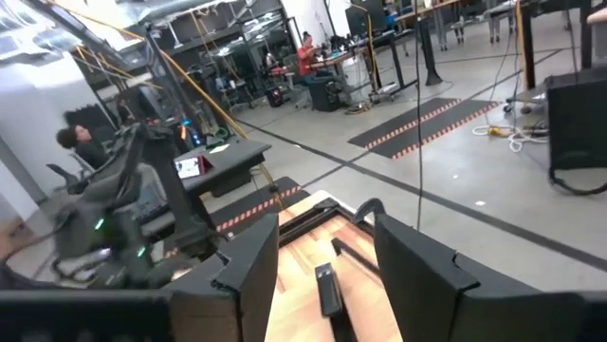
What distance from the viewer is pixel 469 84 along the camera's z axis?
4.391 metres

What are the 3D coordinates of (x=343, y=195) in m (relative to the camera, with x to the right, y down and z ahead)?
(0.397, 0.191, 2.805)

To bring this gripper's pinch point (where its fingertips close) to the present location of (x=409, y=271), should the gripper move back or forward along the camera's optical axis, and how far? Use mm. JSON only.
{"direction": "back", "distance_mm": 29}

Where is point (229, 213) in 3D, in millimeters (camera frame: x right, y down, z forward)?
(-743, 413, 3256)

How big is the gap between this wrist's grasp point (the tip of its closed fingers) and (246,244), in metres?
0.039

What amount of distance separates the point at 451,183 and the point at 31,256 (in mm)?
5283

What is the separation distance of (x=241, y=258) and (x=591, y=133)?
2.528 meters

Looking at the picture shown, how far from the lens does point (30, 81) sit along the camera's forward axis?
5.024 m

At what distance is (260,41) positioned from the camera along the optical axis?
20.001 feet

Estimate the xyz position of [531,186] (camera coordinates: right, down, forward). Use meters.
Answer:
(1.549, 0.083, 2.037)

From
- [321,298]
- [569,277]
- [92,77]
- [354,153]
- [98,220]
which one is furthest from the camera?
[92,77]

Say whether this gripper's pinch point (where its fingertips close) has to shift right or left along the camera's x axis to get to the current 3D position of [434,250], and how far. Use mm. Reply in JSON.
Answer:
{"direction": "right", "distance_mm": 23}

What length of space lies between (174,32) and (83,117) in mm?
2238

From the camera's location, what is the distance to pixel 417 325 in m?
0.077

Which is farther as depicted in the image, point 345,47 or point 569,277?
point 345,47

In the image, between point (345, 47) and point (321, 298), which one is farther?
point (345, 47)

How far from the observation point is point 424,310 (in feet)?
0.240

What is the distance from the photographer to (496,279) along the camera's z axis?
0.062m

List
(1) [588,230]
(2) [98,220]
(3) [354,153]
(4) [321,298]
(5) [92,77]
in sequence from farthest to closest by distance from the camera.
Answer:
(5) [92,77]
(3) [354,153]
(1) [588,230]
(2) [98,220]
(4) [321,298]

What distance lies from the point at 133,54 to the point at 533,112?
224.21 inches

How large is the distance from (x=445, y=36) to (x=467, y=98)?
324.0 centimetres

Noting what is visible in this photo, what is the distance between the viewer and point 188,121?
4.564ft

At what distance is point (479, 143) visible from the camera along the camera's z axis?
2.803 metres

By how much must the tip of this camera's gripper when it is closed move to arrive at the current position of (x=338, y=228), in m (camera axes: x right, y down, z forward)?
(0.092, 0.128, 0.723)

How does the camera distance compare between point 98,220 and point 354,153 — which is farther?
point 354,153

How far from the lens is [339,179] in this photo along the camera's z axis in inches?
123.36

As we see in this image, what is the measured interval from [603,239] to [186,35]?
20.803 feet
